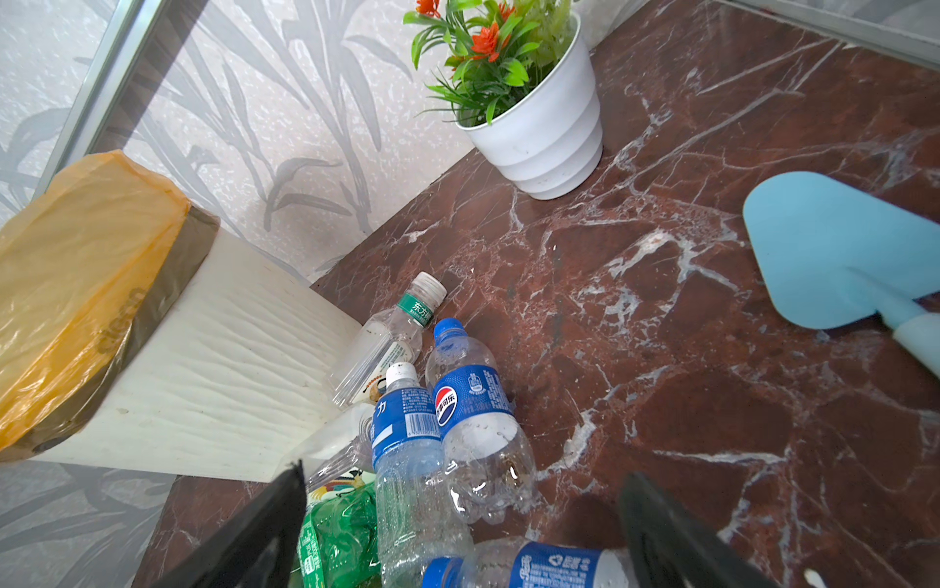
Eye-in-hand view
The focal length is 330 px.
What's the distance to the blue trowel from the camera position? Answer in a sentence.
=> Measured from the camera, the blue trowel is 18.0 cm away.
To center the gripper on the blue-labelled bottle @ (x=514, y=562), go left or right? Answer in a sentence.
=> To grasp the blue-labelled bottle @ (x=514, y=562), the jaws have to slide right.
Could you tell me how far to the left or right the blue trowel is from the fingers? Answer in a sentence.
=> The TCP must translate sideways to align with the blue trowel, by 21.5 cm right.
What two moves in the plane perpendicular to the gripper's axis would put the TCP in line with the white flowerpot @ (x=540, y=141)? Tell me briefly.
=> You'd move 7.6 cm right and 7.1 cm up.
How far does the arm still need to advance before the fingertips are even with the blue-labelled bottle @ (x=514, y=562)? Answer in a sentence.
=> Measured along the approach axis, the fingertips are short of the blue-labelled bottle @ (x=514, y=562) by 3.3 cm.
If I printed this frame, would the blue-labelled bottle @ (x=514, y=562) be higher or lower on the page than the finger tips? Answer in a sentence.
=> The blue-labelled bottle @ (x=514, y=562) is lower in the frame.
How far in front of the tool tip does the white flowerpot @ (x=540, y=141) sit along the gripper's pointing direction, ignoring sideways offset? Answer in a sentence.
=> Only counting the approach direction, the white flowerpot @ (x=540, y=141) is forward of the fingertip plane by 25.4 cm.
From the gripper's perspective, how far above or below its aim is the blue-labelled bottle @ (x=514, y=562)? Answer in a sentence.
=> From the hand camera's perspective, the blue-labelled bottle @ (x=514, y=562) is offset from the gripper centerline by 10.5 cm down.
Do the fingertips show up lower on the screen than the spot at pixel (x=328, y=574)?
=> No.
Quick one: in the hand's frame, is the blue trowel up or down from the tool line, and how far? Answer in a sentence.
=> In the tool frame, the blue trowel's up/down displacement from the approach line is 2.6 cm up.
